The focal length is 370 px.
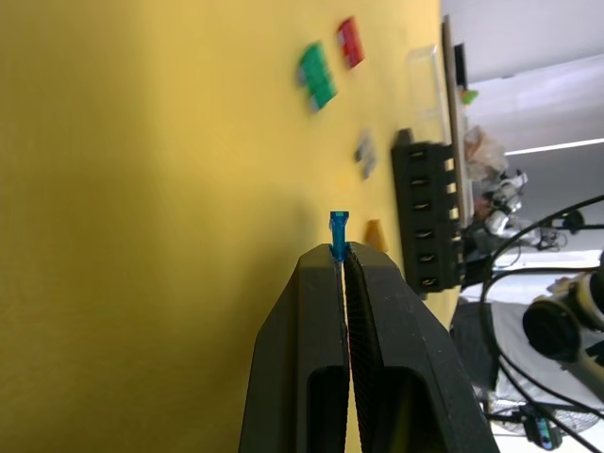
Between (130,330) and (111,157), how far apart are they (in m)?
0.03

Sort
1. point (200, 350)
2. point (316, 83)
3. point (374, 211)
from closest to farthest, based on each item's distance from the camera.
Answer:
point (200, 350) → point (316, 83) → point (374, 211)

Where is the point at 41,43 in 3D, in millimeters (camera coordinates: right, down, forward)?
(-41, -28, 56)

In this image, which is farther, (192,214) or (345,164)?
(345,164)

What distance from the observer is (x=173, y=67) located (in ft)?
0.26

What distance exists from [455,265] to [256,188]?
170 mm

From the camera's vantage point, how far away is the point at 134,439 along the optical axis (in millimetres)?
64

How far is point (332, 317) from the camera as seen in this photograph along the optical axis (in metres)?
0.07

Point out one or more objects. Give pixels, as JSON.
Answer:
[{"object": "clear cover", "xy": [427, 79]}]

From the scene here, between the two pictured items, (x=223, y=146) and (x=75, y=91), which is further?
(x=223, y=146)

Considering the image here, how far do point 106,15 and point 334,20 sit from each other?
0.396 ft

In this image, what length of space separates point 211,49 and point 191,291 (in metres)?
0.06

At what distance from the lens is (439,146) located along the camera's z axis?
8.43 inches

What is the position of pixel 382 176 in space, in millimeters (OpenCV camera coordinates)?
(46, -27, 217)

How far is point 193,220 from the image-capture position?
0.08 m

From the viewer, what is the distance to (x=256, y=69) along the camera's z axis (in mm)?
105

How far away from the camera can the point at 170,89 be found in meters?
0.08

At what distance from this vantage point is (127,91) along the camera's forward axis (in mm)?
69
